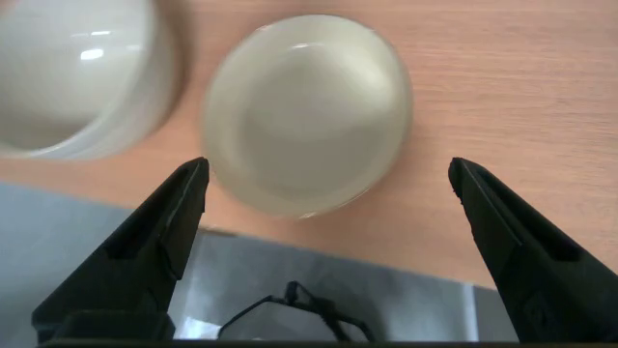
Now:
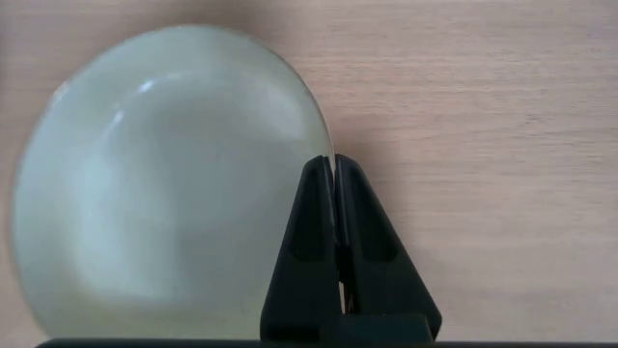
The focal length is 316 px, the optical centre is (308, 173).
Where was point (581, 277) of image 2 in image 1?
[578, 218]
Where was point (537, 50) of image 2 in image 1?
[576, 50]
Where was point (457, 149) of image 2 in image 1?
[493, 119]
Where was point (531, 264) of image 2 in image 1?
[539, 204]
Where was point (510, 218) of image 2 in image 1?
[527, 171]
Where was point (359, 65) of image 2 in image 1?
[425, 55]
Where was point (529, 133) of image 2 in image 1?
[556, 113]
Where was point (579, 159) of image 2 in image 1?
[596, 134]
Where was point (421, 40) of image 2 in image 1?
[477, 38]
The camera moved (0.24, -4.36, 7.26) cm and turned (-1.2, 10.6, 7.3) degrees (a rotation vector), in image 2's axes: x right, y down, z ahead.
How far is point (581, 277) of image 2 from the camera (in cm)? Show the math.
In image 1: (578, 218)
Lens distortion: small
Corrected for the turn = (578, 218) rotated by (1.2, -10.6, -7.3) degrees = (492, 179)
Shift in y = 179 − 277 = -98 px
Pixels from centre = 179 − 173 = 6 px
Depth = (focal length × move down − pixels from centre × move ahead) ÷ shift = (316 × (-4.36) − 6 × 7.26) ÷ (-98) = (-1377.76 − 43.56) ÷ (-98) = -1421.32 ÷ (-98) = 14.5 cm
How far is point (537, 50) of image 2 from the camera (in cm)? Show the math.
In image 1: (576, 50)
Lens distortion: small
Corrected for the turn = (576, 50) rotated by (1.2, -10.6, -7.3) degrees = (475, 31)
Shift in x = 475 − 537 = -62 px
Pixels from centre = 475 − 308 = 167 px
Depth = (focal length × move right − pixels from centre × move ahead) ÷ shift = (316 × 0.24 − 167 × 7.26) ÷ (-62) = (75.84 − 1212.42) ÷ (-62) = -1136.58 ÷ (-62) = 18.3 cm
